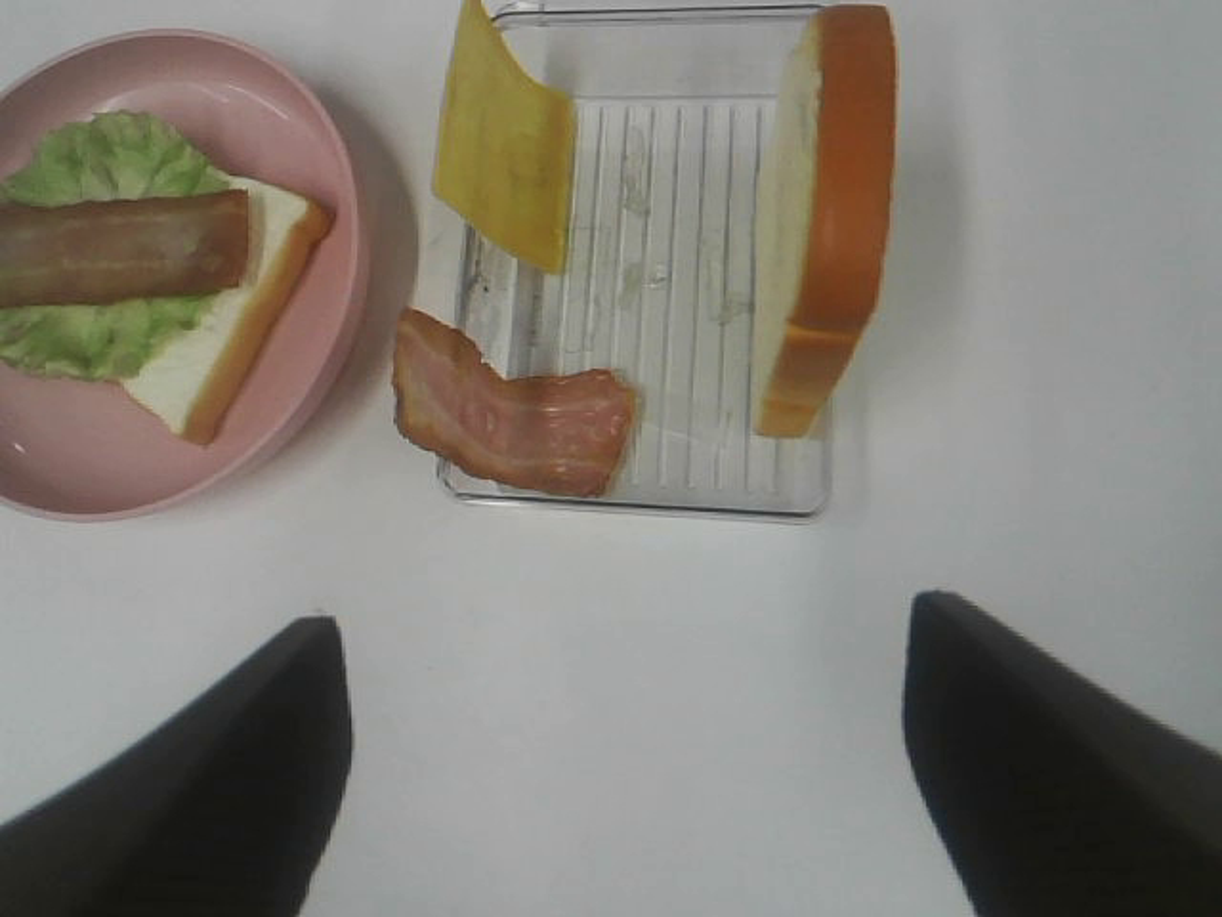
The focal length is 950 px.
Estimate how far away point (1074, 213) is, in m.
0.365
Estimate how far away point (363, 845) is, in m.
0.349
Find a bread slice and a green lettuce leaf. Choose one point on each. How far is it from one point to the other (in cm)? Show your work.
Bread slice: pixel (188, 383), depth: about 37.2 cm
Green lettuce leaf: pixel (121, 153), depth: about 39.4 cm
Offset in the image plane: about 10.1 cm
Depth offset = 39.4 - 37.2 = 2.2 cm
Distance = sqrt(offset in the image plane^2 + depth offset^2) = sqrt(10.1^2 + 2.2^2) = 10.3 cm
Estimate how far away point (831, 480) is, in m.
0.352
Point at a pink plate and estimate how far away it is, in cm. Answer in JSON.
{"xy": [86, 453], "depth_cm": 39.1}
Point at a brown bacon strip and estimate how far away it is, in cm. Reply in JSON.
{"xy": [548, 434], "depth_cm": 36.1}
